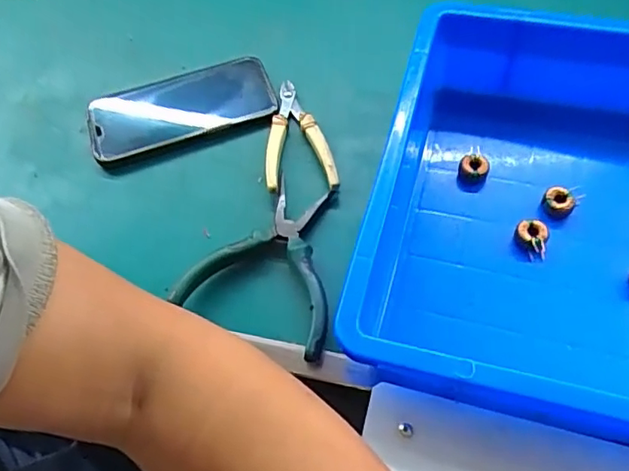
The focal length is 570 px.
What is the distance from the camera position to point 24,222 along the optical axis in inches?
10.22

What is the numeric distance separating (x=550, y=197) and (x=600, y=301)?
0.081m

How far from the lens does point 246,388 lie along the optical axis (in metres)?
0.276

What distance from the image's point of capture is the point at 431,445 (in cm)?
31.8

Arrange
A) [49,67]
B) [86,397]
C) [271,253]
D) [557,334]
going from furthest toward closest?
[49,67]
[271,253]
[557,334]
[86,397]

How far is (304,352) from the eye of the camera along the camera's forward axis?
1.260 ft

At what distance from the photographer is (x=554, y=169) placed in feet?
1.416

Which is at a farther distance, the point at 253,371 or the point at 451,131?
the point at 451,131

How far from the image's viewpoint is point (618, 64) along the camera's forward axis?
42.5cm

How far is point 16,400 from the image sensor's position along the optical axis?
24.8 centimetres

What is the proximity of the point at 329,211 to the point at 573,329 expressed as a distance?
18.9 cm

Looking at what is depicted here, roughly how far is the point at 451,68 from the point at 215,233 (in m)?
0.238

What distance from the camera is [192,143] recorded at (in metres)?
0.485

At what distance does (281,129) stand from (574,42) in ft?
0.770

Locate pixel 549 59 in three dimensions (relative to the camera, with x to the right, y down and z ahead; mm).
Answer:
(184, -138, 440)

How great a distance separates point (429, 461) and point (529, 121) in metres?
0.294

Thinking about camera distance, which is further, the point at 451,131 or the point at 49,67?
the point at 49,67

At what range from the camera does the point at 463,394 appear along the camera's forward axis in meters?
0.326

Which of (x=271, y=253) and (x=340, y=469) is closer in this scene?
(x=340, y=469)

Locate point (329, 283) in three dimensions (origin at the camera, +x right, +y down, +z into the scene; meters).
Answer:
(0.011, 0.036, 0.424)

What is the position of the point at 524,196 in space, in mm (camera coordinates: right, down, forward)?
(157, -29, 423)

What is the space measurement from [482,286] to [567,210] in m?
0.088

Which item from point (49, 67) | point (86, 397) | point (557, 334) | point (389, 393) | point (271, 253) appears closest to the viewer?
point (86, 397)
